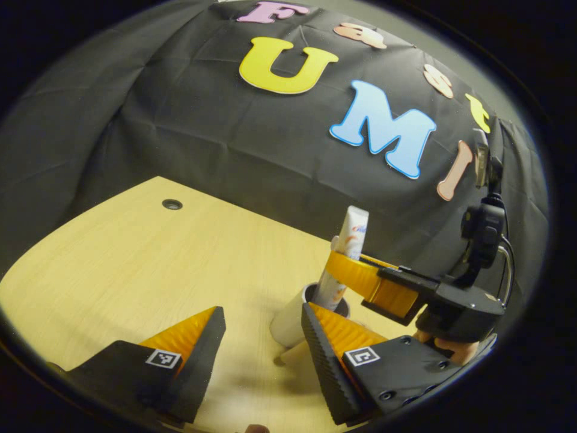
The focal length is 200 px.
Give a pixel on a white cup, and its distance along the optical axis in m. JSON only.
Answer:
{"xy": [289, 325], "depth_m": 0.249}

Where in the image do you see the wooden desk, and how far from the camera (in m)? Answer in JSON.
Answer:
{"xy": [143, 270], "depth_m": 0.253}

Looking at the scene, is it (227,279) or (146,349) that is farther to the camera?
(227,279)

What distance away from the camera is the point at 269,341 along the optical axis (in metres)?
0.252

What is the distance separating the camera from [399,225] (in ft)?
2.392

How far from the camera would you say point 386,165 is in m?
0.672

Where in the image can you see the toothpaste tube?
(347,246)

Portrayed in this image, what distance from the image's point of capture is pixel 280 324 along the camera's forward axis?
0.865 ft

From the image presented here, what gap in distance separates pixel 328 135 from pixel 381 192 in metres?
0.327

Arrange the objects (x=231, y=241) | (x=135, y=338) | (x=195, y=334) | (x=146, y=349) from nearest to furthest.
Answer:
(x=146, y=349)
(x=195, y=334)
(x=135, y=338)
(x=231, y=241)

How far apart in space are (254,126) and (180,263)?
551mm

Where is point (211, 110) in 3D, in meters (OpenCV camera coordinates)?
(-0.260, -0.441, 0.561)

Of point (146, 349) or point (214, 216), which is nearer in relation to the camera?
point (146, 349)

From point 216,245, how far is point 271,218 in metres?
0.329

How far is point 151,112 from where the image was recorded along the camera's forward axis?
0.528m

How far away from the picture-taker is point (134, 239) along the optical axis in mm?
306

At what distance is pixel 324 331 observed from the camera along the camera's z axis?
98 millimetres

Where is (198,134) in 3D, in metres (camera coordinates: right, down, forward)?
(-0.320, -0.350, 0.592)

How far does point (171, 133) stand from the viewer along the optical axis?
0.578 metres

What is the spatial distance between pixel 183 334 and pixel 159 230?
380 millimetres
